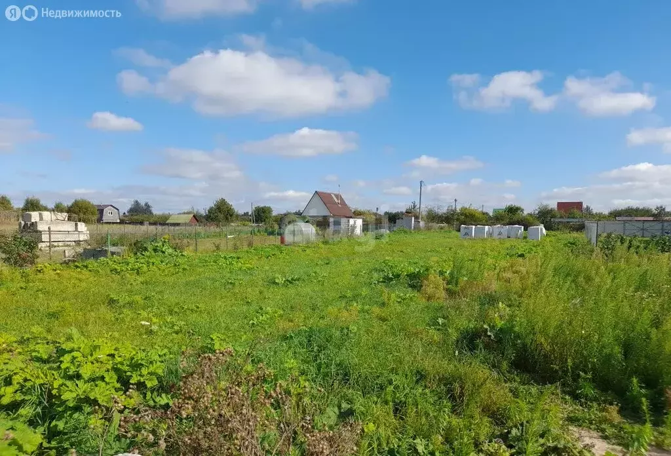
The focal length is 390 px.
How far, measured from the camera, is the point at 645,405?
3326 millimetres

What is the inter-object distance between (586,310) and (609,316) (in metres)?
0.31

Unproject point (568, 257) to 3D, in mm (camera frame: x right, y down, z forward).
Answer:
(5381, 689, 9031)

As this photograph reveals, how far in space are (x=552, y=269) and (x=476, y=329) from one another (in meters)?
3.50

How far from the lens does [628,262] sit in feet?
28.3

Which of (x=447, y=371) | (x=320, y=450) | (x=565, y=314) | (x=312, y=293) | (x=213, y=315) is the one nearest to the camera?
(x=320, y=450)

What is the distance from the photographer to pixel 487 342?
4.68 m

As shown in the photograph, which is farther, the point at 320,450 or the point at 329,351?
the point at 329,351

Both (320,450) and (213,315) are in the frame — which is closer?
(320,450)

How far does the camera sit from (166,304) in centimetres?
723

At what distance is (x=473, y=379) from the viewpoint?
11.9 ft

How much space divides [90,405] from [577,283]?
23.3 ft

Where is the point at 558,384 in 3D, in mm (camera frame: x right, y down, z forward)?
(2167, 1524, 3797)

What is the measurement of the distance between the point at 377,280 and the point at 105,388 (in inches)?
271

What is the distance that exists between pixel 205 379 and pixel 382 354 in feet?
6.65

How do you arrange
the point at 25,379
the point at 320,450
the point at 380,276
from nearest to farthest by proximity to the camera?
1. the point at 320,450
2. the point at 25,379
3. the point at 380,276

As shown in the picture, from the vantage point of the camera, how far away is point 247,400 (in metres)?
2.46

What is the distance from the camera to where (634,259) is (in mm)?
8609

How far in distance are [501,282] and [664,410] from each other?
4.61 m

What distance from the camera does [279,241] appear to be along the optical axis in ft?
73.3

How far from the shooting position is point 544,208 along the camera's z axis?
5400cm

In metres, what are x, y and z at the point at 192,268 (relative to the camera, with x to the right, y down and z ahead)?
(-4.41, 1.24, 12.03)

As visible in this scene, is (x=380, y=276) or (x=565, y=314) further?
(x=380, y=276)
